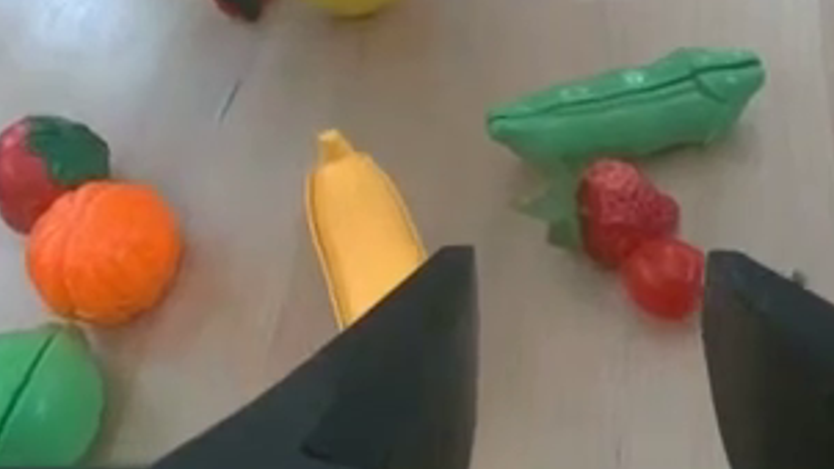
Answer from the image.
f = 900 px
Query: Suppose a half-photo thumbnail must exclude the green pea pod. Which half, left or right, should it show?
Result: Left
Query: Drawing a vertical divider line midway between the green pea pod and the banana, which side of it is the banana on, right or left?
Result: Left
Query: Suppose the gripper picks items starting from the bottom of the frame and working up. Which of the green pea pod or the banana does it pick second?
Result: The green pea pod
